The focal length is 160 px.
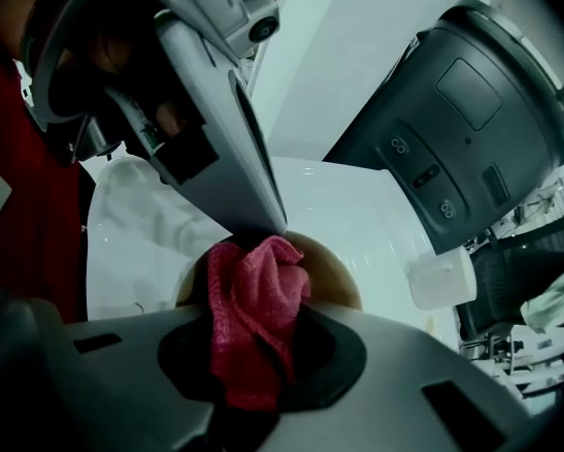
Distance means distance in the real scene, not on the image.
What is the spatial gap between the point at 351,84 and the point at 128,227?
499 millimetres

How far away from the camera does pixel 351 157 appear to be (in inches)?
19.61

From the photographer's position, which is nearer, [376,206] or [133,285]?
[133,285]

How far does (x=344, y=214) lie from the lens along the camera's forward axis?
0.21m

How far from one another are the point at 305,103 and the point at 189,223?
1.227 ft

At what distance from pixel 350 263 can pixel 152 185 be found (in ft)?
0.79

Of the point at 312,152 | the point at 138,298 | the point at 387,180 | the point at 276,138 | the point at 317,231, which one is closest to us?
the point at 138,298

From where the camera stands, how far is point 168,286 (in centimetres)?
10.5

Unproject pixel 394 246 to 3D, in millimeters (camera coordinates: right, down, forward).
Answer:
(192, 36, 239)

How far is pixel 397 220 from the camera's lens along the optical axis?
264 mm

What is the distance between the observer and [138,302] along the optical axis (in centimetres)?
8.8

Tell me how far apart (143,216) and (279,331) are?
14.0 centimetres

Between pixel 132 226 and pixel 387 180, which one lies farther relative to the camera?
pixel 387 180

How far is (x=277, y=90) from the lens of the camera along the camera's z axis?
0.972 feet

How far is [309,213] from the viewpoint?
189mm

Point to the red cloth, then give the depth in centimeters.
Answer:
[265, 276], 7.8 centimeters

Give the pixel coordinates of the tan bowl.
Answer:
(337, 273)

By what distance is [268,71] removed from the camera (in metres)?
0.31

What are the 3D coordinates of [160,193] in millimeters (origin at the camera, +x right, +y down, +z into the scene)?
(-114, -30, 119)
